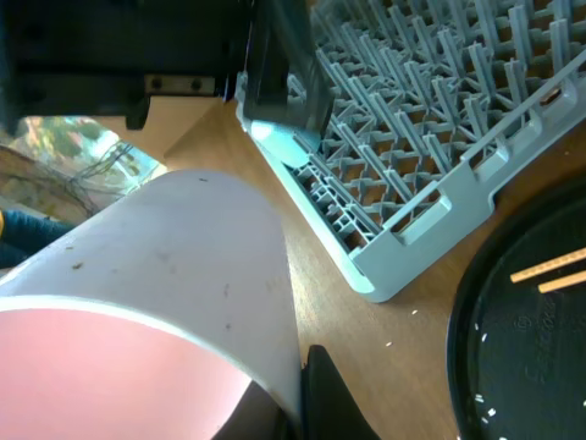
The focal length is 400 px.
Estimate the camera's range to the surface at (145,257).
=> 7.6cm
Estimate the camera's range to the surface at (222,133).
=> 81.4cm
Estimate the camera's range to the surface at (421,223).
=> 39.7cm
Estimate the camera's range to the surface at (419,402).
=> 38.5cm
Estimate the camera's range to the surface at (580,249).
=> 35.3cm
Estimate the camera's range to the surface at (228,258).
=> 8.9cm
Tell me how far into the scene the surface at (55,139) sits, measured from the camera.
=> 233.8cm
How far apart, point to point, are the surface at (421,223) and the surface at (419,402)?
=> 17.6cm
